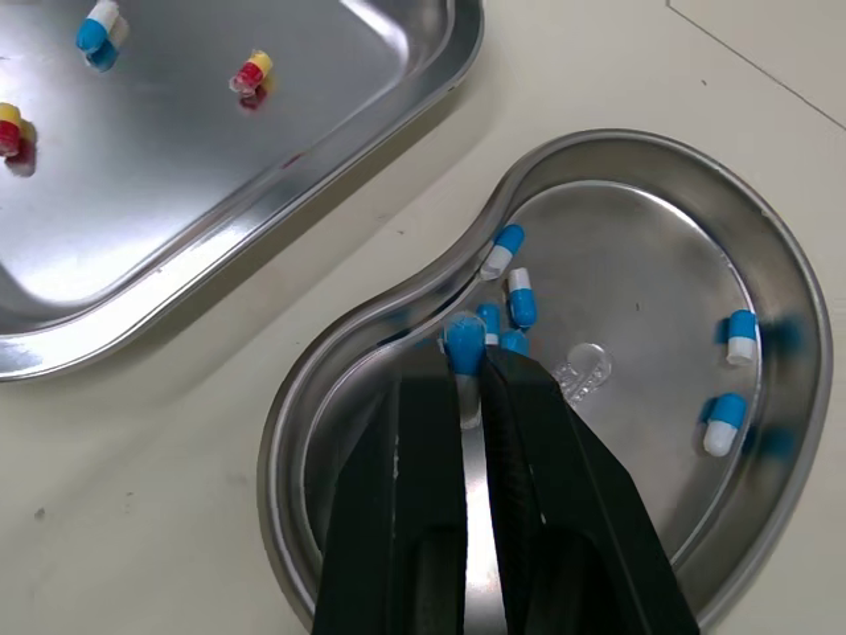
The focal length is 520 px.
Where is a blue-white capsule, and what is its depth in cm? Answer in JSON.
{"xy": [521, 296], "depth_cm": 16.1}
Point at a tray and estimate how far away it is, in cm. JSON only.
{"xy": [160, 177], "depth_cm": 17.6}
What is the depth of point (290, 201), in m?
0.149
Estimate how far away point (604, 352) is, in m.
0.169
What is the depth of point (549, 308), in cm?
16.8
